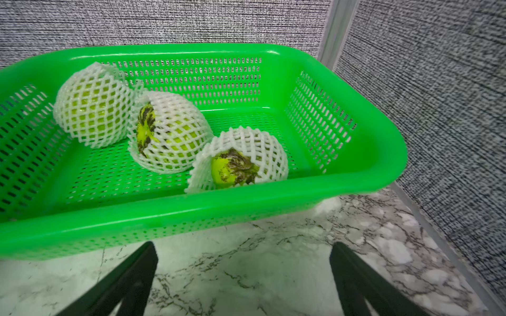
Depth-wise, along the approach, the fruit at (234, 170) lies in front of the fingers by 0.074 m.
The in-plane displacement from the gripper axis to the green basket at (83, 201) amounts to 0.181 m left and 0.043 m down.
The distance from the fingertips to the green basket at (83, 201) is 0.205 m.
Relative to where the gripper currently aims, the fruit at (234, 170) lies 0.012 m left and 0.004 m up.
